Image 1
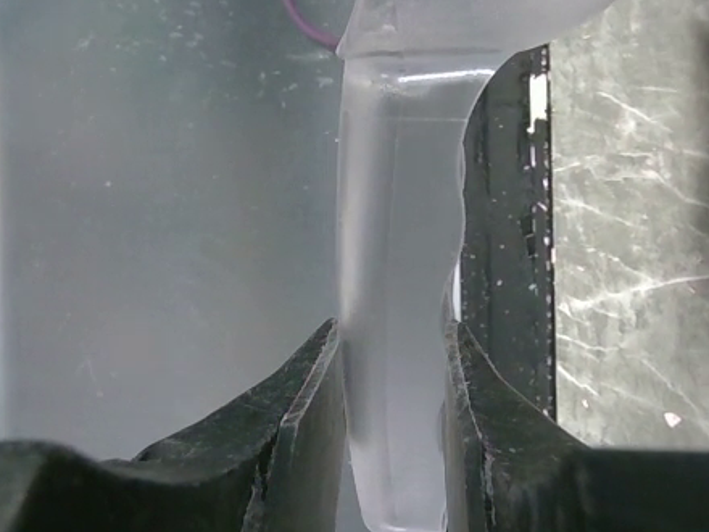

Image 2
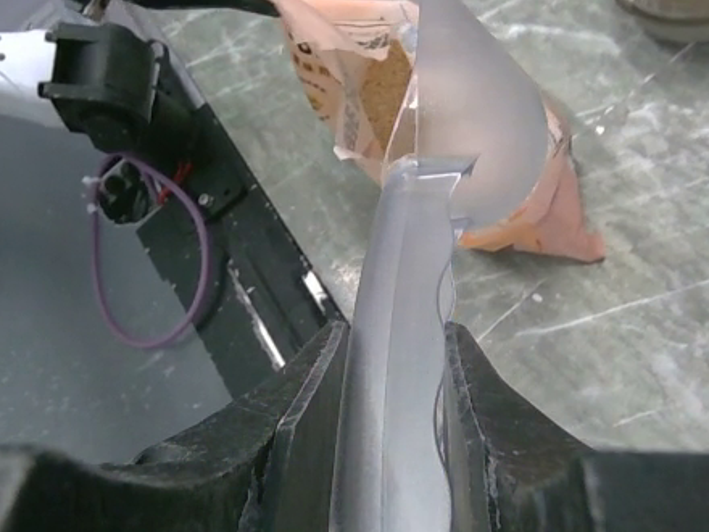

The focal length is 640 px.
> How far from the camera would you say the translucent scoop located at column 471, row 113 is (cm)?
16.9
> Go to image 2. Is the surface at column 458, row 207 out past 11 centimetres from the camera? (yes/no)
Yes.
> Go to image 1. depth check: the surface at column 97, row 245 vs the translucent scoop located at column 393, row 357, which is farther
surface at column 97, row 245
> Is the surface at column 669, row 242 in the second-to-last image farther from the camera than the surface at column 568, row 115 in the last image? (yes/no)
No.
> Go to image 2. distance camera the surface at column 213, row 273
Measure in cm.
58.8
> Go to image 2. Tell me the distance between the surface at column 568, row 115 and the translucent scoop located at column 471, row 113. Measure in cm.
36.4
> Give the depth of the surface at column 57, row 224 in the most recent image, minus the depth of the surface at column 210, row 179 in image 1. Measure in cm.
17.4
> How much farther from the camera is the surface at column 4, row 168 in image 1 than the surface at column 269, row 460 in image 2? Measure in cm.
51.0
